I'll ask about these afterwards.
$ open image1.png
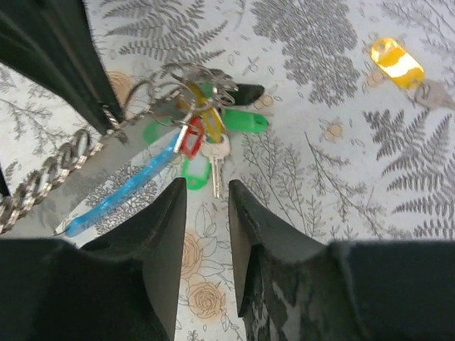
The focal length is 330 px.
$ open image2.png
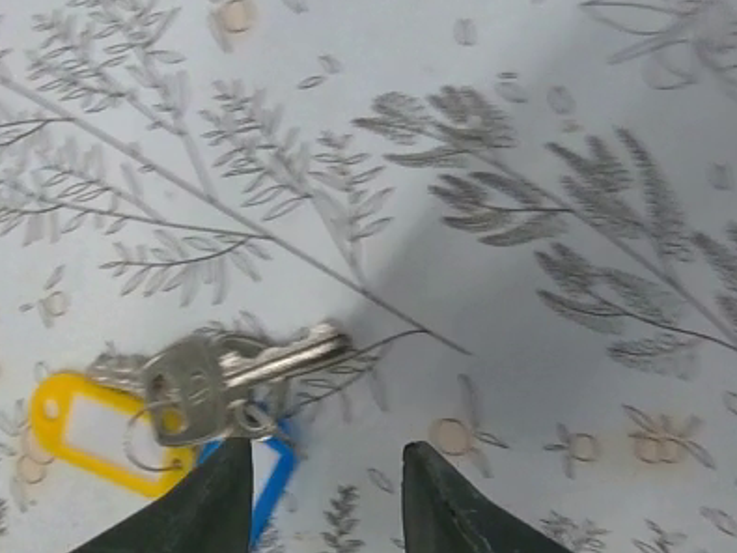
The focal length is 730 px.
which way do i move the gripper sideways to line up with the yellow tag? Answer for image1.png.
right
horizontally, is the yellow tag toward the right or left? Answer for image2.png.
left
